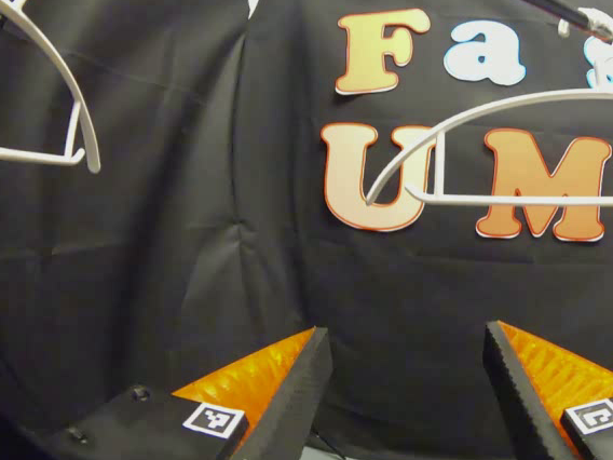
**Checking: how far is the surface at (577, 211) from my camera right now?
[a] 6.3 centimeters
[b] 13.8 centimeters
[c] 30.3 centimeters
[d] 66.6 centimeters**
d

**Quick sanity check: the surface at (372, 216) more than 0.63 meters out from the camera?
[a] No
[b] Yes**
b

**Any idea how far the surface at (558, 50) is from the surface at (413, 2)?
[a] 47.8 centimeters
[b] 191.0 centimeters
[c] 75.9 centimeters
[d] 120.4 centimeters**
a

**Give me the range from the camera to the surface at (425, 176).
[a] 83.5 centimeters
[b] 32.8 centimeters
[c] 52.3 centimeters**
a

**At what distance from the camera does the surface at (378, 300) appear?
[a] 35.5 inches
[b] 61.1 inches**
a

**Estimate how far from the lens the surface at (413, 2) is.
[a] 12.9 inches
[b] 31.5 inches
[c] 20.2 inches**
b

